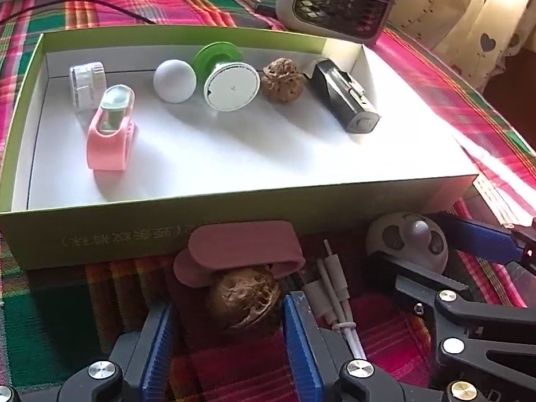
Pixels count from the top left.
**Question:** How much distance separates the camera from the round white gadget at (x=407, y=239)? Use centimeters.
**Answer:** 15 centimeters

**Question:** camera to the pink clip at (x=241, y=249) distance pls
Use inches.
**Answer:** 5 inches

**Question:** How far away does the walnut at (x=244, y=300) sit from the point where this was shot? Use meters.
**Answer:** 0.11 meters

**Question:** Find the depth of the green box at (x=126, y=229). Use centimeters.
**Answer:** 12 centimeters

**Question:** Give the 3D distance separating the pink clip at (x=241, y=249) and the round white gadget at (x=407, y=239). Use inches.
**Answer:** 3 inches

